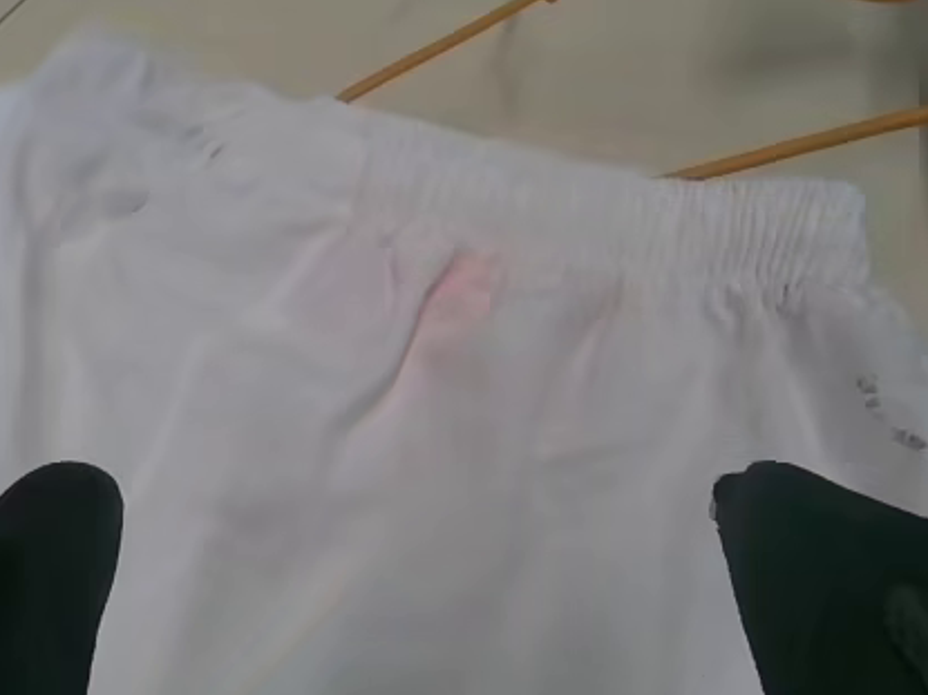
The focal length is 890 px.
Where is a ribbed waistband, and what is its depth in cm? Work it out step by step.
Position in the image: (548, 213)
Edges: (115, 116), (867, 265)
Apparent size = √((867 − 115)² + (265 − 116)²) = 767 px
Real size ≈ 24.0 cm
Depth = focal length × real size / apparent size = 890 × 24.0 / 767 = 27.8 cm
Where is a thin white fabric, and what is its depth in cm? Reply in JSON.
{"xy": [414, 387], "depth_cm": 22.3}
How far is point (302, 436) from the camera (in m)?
0.216
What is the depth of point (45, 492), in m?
0.088
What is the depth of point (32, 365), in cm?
23.8
